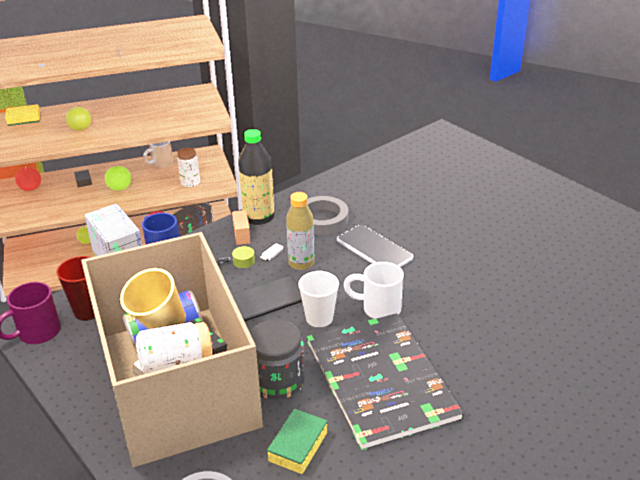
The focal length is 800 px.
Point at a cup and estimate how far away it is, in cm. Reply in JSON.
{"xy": [319, 305], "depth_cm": 136.2}
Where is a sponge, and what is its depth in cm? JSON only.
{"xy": [297, 441], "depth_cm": 116.3}
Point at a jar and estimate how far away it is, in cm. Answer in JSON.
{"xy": [172, 346], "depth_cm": 111.9}
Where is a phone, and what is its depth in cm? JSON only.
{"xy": [267, 298], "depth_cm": 145.4}
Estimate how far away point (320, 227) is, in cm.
161.7
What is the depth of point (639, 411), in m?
1.23
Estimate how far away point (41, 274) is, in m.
2.56
